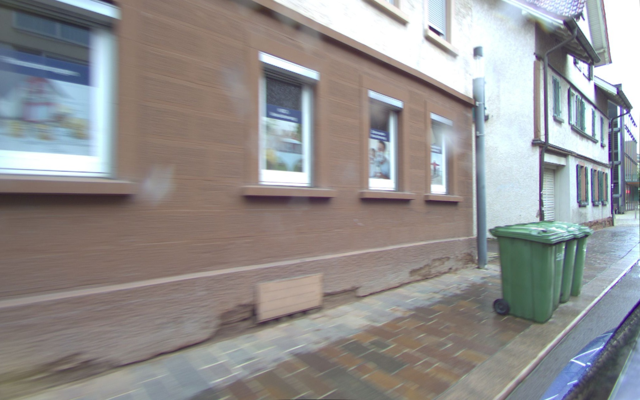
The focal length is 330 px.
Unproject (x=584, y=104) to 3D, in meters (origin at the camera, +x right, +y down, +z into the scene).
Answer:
(11.91, -3.91, 14.66)

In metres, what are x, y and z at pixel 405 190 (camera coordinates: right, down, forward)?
(1.47, -0.09, 5.43)

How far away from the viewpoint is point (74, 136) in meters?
2.75

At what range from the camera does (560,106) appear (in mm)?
11655

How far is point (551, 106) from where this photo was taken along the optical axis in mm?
10956

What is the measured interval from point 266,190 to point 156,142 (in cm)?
118

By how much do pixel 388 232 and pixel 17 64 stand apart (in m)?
4.57

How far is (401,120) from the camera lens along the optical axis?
219 inches

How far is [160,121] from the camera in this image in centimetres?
301

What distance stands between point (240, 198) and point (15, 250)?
5.90 feet

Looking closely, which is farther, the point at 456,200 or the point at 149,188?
the point at 456,200

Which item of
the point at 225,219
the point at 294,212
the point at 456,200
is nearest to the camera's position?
the point at 225,219

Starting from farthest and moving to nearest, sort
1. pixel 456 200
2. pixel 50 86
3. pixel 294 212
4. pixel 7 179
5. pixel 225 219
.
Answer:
pixel 456 200 > pixel 294 212 > pixel 225 219 > pixel 50 86 > pixel 7 179

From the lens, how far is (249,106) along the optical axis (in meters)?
3.59

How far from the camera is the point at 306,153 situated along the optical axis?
4.37 m

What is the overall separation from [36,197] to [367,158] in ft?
12.3

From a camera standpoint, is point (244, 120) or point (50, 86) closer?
point (50, 86)

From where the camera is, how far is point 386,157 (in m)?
5.48

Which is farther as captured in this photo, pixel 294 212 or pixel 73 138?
pixel 294 212

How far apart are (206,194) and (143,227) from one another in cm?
63

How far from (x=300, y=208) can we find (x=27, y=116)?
263cm

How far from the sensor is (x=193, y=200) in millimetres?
3197

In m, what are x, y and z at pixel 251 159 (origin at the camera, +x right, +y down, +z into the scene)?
(-0.70, -0.38, 3.60)
